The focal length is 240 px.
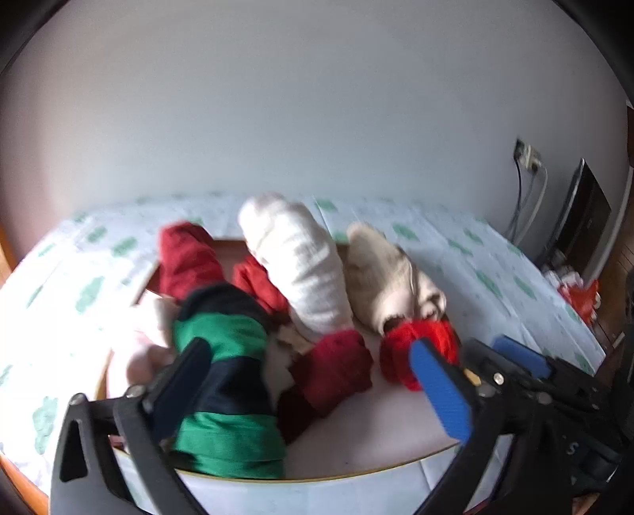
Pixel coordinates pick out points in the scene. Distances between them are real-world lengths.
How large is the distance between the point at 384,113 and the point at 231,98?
0.323 meters

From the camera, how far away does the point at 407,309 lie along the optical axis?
189 millimetres

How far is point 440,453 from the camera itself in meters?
0.129

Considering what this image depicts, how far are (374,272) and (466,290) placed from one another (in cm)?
18.3

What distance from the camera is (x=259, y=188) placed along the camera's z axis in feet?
1.646

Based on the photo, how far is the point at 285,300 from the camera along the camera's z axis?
206 mm

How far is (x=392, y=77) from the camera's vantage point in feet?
1.238

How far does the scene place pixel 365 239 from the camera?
10.41 inches

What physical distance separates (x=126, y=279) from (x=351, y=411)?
0.980 ft

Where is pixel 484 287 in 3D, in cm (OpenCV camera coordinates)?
(27.7, 2.6, 31.2)

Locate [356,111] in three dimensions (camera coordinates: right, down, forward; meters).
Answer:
(0.098, -0.336, 0.425)

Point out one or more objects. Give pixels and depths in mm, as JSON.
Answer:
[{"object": "open drawer box", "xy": [357, 452], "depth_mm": 135}, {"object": "bright red roll", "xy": [398, 353], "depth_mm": 175}, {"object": "white roll", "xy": [297, 266], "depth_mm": 181}, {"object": "beige roll", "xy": [388, 277], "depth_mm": 217}]

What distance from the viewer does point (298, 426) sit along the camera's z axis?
0.142m

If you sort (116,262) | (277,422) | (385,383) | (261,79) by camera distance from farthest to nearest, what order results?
(261,79) → (116,262) → (385,383) → (277,422)

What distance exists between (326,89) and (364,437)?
1.791 ft

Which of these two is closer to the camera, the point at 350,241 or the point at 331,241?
the point at 331,241

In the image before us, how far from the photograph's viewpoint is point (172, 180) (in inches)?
17.67

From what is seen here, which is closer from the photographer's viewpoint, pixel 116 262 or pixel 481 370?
pixel 481 370
